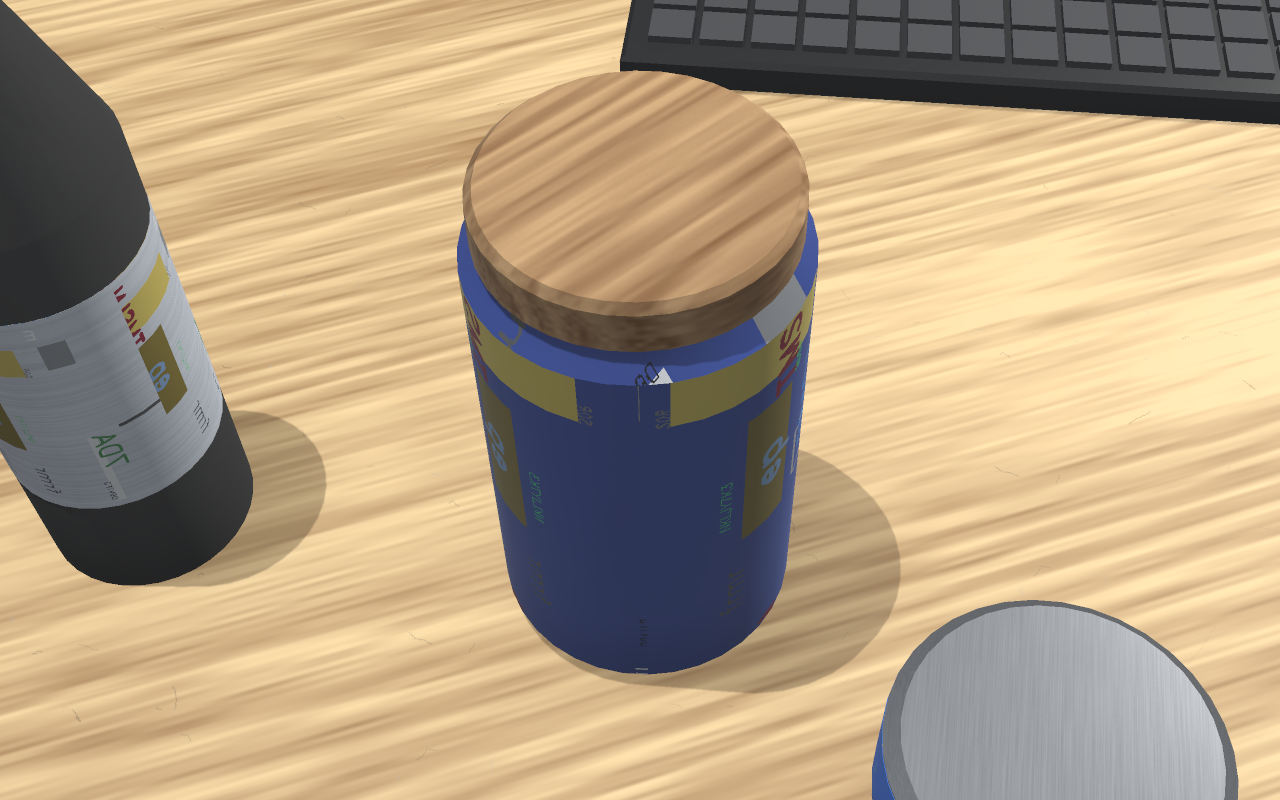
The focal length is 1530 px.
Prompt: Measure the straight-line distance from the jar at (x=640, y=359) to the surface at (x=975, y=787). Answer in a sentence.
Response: That's roughly 0.136 m.

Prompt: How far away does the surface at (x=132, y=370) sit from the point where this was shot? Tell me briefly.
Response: Roughly 0.379 m from the viewpoint.

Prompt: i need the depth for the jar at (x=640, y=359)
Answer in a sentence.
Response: The jar at (x=640, y=359) sits about 0.314 m away.

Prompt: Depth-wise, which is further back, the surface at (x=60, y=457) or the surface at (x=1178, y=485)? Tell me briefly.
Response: Looks like the surface at (x=1178, y=485).

